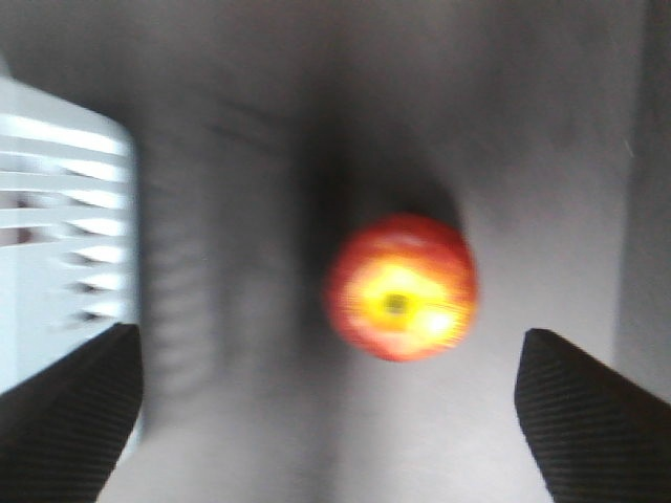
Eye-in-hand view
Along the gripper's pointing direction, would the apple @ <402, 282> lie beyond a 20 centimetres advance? No.
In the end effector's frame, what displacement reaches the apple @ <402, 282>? Right 0.027 metres, down 0.032 metres, forward 0.101 metres.
